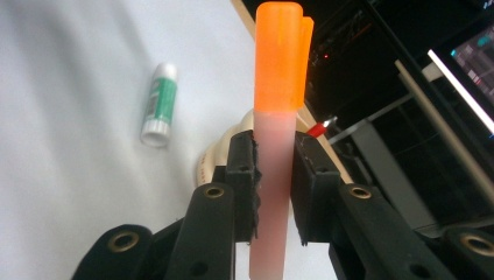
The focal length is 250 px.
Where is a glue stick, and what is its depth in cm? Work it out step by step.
Position in the image: (155, 134)
Endpoints: (148, 103), (173, 107)
Apparent size = √((173 − 148)² + (107 − 103)²) = 25 px
Actual size ≈ 2.4 cm
Depth = focal length × actual size / apparent size = 250 × 2.4 / 25 = 24.0 cm
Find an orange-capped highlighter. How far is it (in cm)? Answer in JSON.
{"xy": [283, 28], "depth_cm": 7.5}
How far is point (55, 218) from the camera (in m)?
0.17
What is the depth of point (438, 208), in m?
1.45
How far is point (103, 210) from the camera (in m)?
0.19
